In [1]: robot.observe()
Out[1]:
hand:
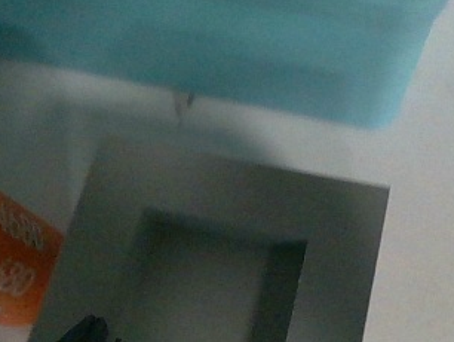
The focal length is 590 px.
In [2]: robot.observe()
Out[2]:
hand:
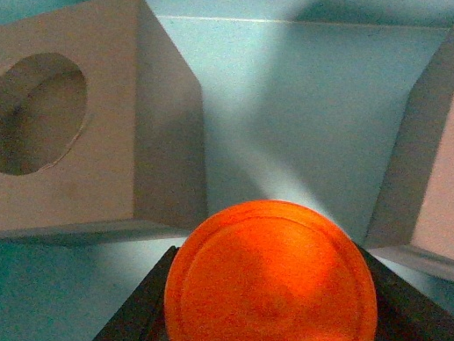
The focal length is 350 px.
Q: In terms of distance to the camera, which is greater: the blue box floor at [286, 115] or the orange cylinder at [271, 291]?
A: blue box floor
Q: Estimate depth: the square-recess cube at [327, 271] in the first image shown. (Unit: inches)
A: 6.1
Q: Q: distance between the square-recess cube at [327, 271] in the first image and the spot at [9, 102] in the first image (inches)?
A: 7.7
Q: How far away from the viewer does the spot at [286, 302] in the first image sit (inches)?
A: 6.3
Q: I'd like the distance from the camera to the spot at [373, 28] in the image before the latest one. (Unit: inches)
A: 6.9
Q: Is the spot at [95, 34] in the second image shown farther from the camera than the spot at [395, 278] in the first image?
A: No.
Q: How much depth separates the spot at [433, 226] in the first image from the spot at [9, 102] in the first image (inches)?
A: 2.0
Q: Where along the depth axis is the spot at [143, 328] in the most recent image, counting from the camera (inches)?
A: 2.6
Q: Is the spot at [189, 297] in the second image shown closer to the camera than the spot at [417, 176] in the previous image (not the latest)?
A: Yes.
